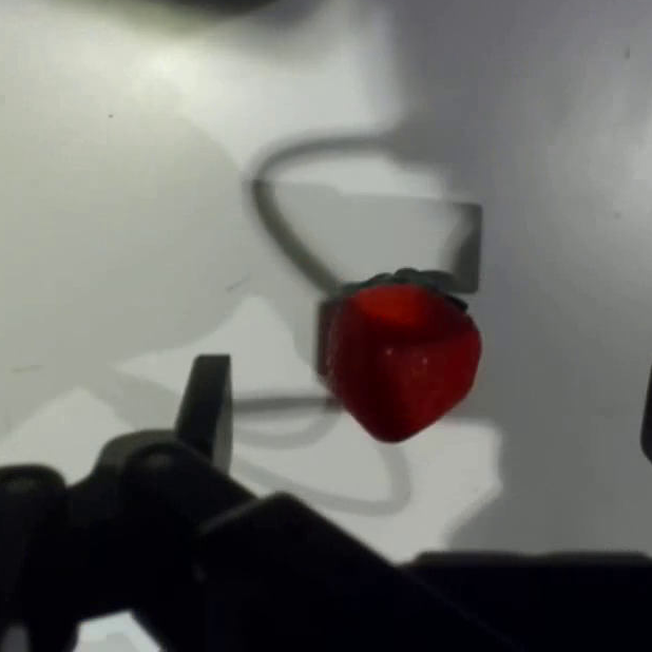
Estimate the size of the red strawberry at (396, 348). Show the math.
Physical size ≈ 4.6 cm
Edges: (353, 290), (445, 413)
Size in pixels = sqrt((445 - 353)^2 + (413 - 290)^2) = 154 px
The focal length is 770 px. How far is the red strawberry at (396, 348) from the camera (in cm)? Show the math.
Distance from the camera = focal length * physical size / size in pixels = 770 * 4.6 / 154 = 23.0 cm
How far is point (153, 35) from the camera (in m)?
0.240
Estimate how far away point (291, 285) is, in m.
0.260
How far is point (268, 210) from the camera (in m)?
0.253
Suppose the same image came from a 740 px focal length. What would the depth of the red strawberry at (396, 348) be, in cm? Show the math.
Distance from the camera = focal length * physical size / size in pixels = 740 * 4.6 / 154 = 22.1 cm
